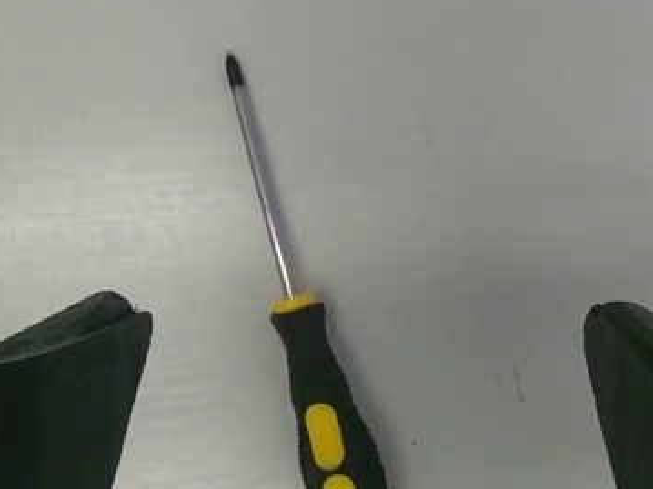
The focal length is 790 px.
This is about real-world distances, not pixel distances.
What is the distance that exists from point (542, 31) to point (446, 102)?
5.2 cm

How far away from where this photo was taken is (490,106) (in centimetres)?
32.3

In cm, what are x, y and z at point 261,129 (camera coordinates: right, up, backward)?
(-2.6, 4.7, -31.9)

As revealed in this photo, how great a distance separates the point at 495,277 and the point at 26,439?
0.814ft

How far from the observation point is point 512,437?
32.5cm

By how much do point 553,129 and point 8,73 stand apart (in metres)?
0.223

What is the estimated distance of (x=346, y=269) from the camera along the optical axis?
32.1cm

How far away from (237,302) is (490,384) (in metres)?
0.109

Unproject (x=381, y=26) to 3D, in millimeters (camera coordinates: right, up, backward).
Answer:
(23, 91, -321)

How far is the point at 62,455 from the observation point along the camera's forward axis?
0.367ft

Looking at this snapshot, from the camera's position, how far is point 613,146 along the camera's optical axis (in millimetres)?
326

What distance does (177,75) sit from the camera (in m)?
0.318

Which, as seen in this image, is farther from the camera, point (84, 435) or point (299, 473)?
point (299, 473)

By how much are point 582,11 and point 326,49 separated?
4.37 inches

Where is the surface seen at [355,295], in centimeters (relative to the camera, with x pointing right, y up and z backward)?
(1.2, -2.0, -32.2)

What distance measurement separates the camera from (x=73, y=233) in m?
0.317

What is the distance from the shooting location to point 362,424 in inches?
12.02

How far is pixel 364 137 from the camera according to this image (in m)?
0.321

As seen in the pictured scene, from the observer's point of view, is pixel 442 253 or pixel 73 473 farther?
pixel 442 253

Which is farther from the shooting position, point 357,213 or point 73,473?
point 357,213

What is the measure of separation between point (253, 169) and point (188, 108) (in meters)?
0.036
